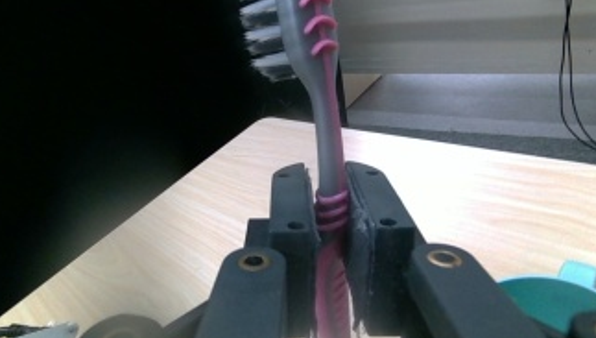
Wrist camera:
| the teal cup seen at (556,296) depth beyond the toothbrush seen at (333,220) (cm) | 11.7 |
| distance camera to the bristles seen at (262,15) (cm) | 9.3 |
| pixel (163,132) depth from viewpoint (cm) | 145.8 |
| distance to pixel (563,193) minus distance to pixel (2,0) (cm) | -66.0 |
